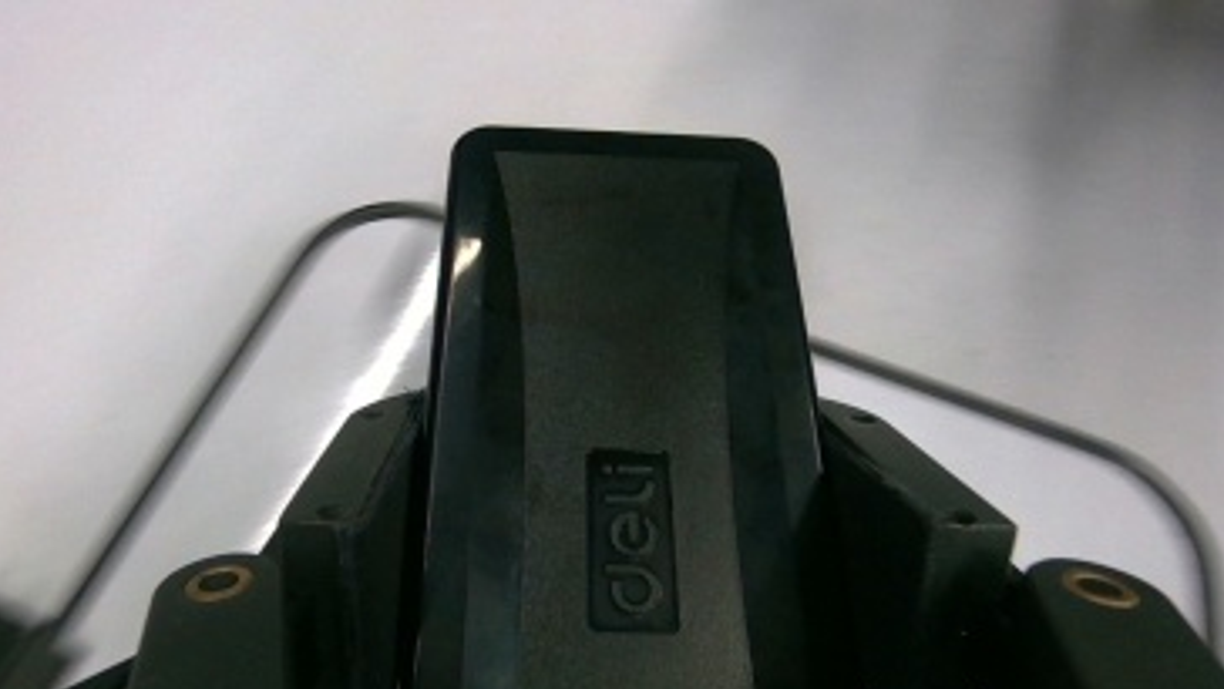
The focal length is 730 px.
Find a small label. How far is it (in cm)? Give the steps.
Pixel: (630, 495)
Opposite edges: (633, 452), (633, 630)
Size in pixels = 630 − 452 = 178 px
Physical size ≈ 1.9 cm
Depth = focal length × physical size / size in pixels = 730 × 1.9 / 178 = 7.8 cm
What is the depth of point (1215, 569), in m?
0.120
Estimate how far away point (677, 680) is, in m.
0.071
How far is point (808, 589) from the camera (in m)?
0.077
